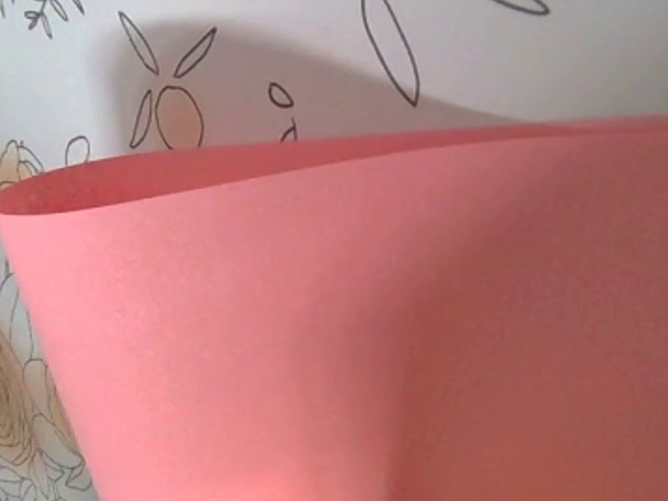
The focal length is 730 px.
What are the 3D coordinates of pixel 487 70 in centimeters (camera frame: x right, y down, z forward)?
(1.4, -1.6, 6.7)

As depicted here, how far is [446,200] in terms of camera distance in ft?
0.240

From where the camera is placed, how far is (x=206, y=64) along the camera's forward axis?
9.1cm

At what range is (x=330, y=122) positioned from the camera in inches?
3.17

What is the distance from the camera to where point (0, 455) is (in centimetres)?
16.9

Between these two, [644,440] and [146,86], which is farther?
[146,86]

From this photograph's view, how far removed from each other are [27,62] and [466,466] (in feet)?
0.290

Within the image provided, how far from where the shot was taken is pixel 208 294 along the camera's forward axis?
9.4 centimetres

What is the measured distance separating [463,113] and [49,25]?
6.9 cm

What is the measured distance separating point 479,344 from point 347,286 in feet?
0.054

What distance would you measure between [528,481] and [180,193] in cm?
5.4

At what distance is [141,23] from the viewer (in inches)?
3.80

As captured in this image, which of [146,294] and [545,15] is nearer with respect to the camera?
[545,15]

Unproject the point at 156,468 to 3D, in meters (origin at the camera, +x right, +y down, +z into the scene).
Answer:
(-0.027, 0.033, 0.111)

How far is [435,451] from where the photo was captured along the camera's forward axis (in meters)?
0.082

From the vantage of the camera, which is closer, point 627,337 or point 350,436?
point 627,337

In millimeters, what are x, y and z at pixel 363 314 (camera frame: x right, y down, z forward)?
(3, 7, 82)

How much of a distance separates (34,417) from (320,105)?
0.105m

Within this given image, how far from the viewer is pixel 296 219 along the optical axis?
83 millimetres

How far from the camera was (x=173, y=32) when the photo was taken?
0.305ft
